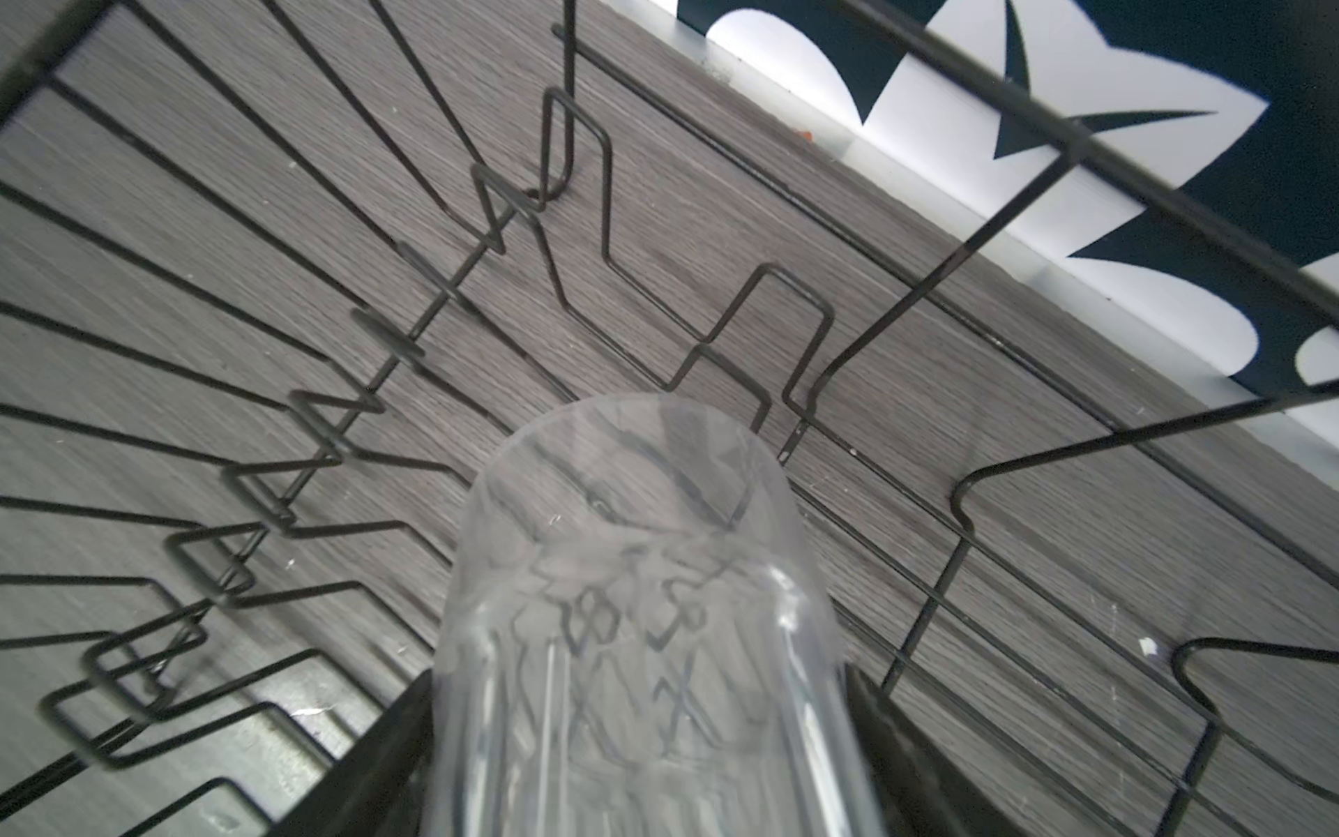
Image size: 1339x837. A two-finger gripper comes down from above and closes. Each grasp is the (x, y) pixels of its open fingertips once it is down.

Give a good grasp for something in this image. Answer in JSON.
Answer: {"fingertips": [[885, 252], [939, 315]]}

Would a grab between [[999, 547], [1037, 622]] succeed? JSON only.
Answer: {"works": false, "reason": "finger_hits_object"}

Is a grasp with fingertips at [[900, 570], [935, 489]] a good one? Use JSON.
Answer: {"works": false, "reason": "off_balance"}

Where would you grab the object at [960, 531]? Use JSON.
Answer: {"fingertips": [[994, 608], [1029, 552]]}

